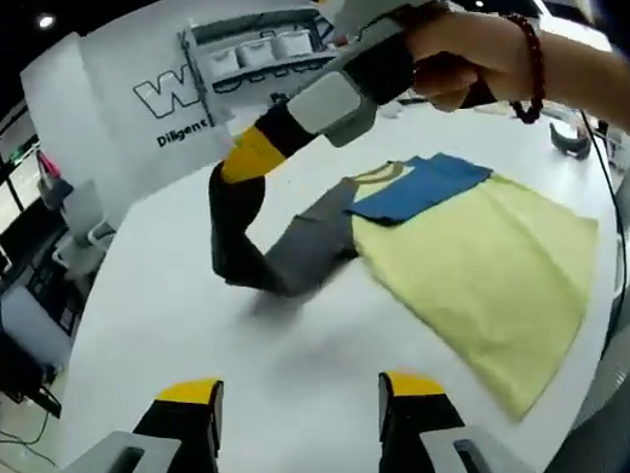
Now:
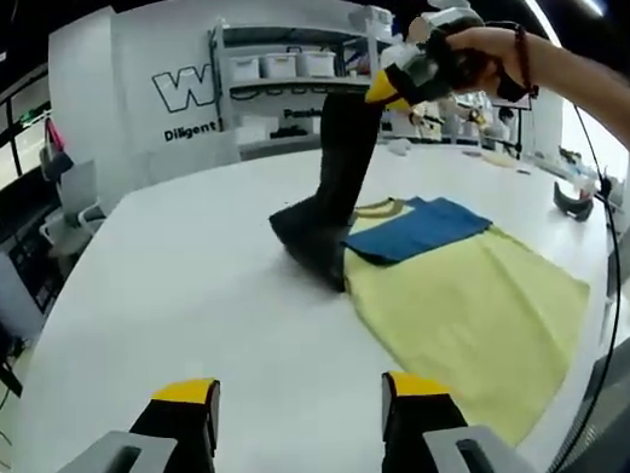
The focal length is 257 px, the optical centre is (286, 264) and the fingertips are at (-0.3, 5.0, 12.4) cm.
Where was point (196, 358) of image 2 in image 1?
[218, 356]
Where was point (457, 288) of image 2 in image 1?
[467, 238]
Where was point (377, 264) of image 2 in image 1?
[386, 225]
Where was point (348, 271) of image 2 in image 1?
[358, 236]
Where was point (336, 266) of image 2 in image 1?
[345, 235]
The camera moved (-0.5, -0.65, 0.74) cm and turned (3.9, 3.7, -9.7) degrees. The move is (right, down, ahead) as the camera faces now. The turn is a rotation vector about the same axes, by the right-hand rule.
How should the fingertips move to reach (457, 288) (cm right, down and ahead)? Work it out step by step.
Same point in image 1: (467, 238)
Lens distortion: too large to triangulate
Estimated depth ≈ 25.7 cm
Right of the camera ≈ 20.5 cm
Down from the camera ≈ 2.9 cm
Offset = (right, down, depth) − fingertips = (20.5, 2.9, 25.7) − (-0.3, 5.0, 12.4) = (20.8, -2.1, 13.3) cm
Between the fingers? no
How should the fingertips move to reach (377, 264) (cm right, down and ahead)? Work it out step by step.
Same point in image 1: (386, 225)
Lens distortion: small
With the camera's turn undone = (386, 225) rotated by (-3.9, -3.7, 9.7) degrees = (370, 259)
Disparity in x = 370 − 377 = -7 px, too small to triangulate
Estimated depth ≈ 31.3 cm
Right of the camera ≈ 11.6 cm
Down from the camera ≈ 0.0 cm
Offset = (right, down, depth) − fingertips = (11.6, 0.0, 31.3) − (-0.3, 5.0, 12.4) = (11.9, -5.0, 18.9) cm
Between the fingers? no
